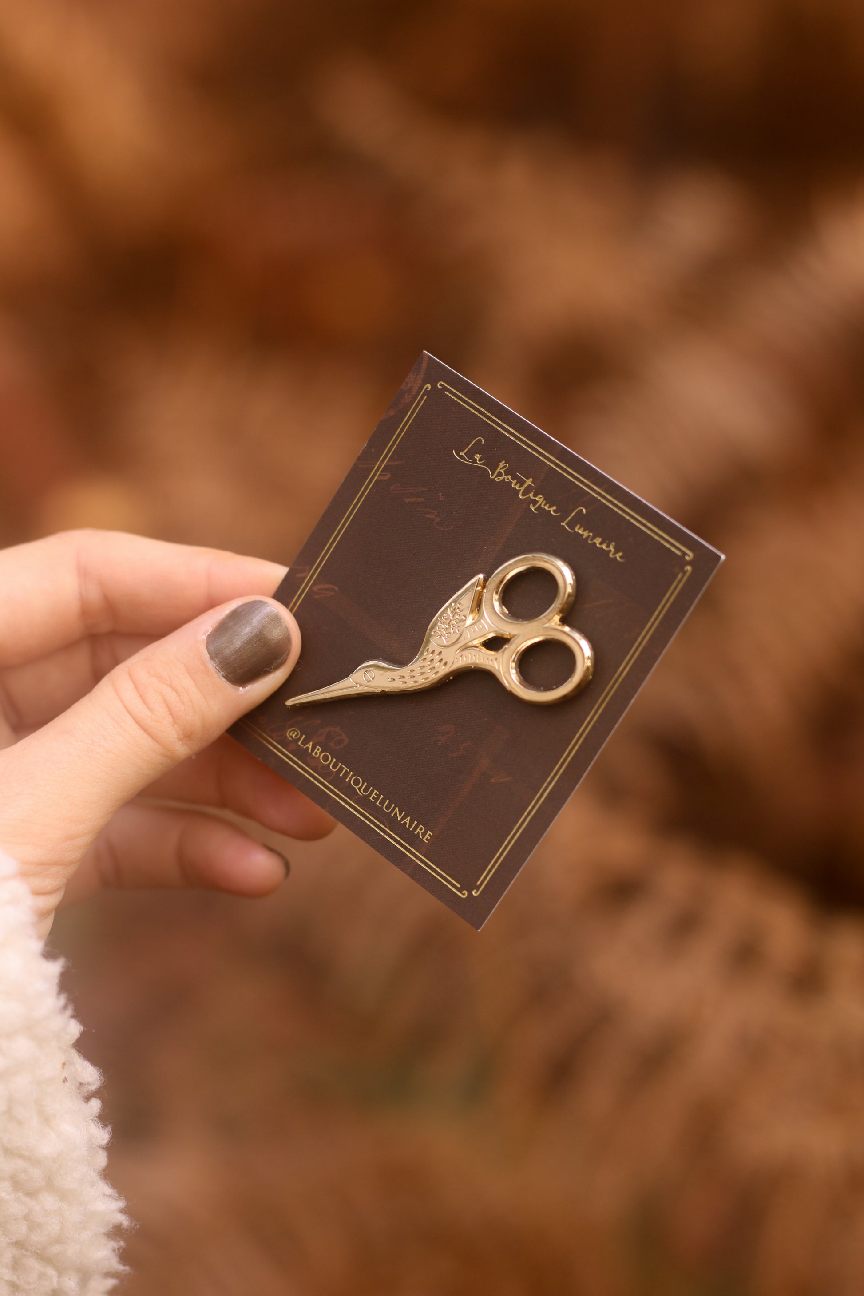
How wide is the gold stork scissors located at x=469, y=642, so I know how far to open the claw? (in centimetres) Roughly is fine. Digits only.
2
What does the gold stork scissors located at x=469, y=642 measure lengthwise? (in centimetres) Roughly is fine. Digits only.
5
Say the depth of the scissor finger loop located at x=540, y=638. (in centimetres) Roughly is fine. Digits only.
22
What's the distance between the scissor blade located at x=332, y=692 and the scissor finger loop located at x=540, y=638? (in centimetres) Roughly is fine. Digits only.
4
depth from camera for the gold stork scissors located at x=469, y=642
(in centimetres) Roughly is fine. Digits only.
22
